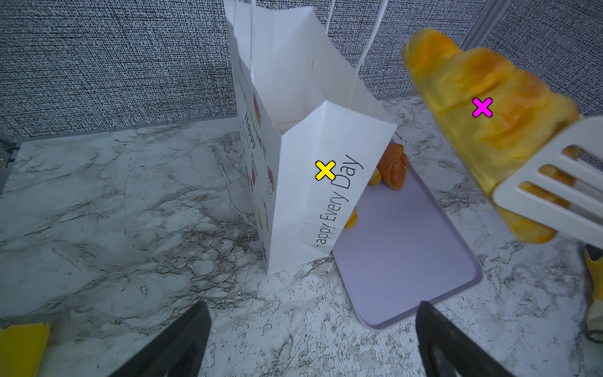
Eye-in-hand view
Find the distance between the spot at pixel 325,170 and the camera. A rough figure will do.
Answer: 18 centimetres
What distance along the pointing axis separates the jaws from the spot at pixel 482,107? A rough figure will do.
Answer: 6 centimetres
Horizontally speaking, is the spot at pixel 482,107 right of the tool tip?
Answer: Yes
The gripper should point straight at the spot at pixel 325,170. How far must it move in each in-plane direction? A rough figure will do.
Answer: Right: 2 centimetres and up: 2 centimetres
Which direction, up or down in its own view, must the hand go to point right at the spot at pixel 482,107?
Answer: Up
